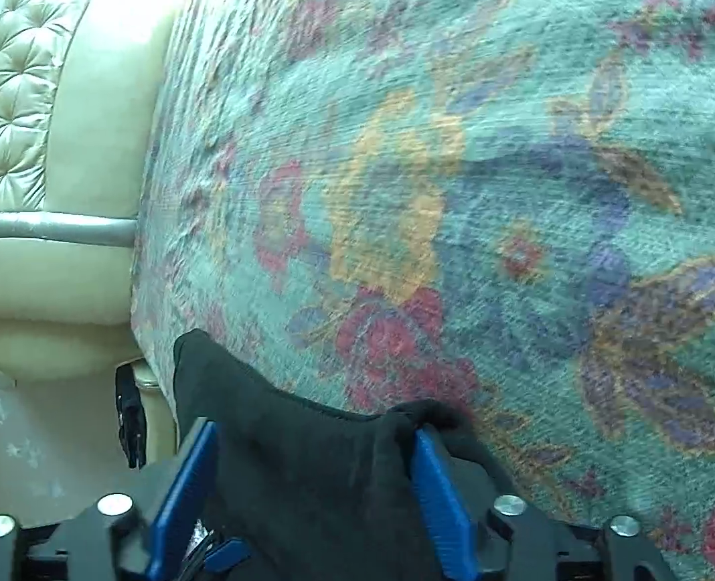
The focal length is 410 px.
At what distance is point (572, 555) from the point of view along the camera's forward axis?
6.2 cm

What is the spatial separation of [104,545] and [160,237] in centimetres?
66.8

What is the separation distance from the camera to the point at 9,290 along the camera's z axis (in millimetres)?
752

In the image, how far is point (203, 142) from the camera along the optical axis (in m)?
0.422

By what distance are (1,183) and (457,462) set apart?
1144mm

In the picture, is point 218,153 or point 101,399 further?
point 101,399

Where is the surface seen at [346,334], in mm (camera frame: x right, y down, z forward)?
(-5, 18, 172)

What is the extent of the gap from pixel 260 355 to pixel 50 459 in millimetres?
1526

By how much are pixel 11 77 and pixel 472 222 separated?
1.198m

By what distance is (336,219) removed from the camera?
181 millimetres

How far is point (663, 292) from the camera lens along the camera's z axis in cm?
7.1

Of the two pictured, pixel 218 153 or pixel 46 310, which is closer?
pixel 218 153

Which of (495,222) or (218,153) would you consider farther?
(218,153)

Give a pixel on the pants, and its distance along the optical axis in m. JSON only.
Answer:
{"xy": [312, 523], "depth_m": 0.153}

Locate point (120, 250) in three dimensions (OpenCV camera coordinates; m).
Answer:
(-0.553, -0.104, 0.860)

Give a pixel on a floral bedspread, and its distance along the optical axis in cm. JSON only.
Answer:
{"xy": [513, 155], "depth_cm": 10.5}

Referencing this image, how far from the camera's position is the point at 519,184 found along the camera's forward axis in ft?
0.341

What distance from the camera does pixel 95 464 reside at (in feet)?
4.054

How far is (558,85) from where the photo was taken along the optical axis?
0.091 m

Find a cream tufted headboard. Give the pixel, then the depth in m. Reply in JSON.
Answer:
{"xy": [31, 88], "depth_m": 0.707}
